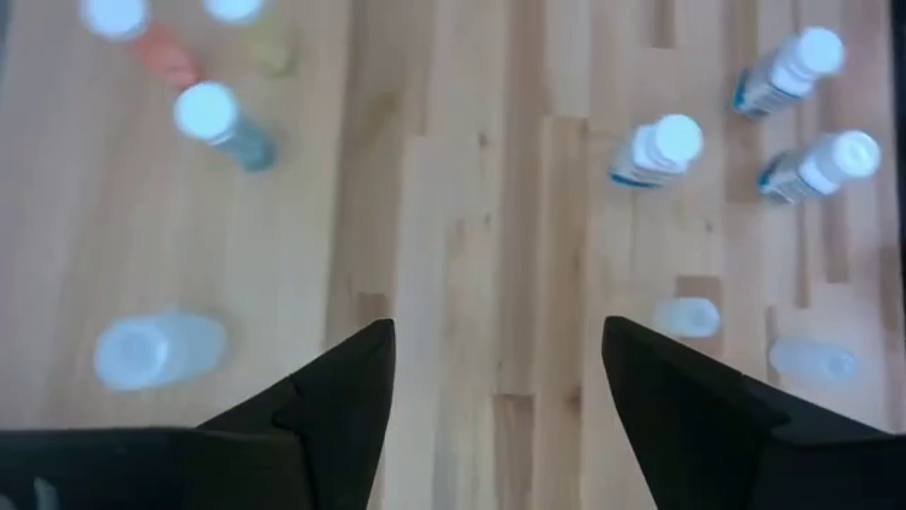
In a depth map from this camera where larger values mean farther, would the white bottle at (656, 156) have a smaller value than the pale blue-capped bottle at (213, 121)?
no
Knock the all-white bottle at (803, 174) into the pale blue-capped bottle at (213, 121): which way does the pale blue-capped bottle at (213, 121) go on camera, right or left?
left
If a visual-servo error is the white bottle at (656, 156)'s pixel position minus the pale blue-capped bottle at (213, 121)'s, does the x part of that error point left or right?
right
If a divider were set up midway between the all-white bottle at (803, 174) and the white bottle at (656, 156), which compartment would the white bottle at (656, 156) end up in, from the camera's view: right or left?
left
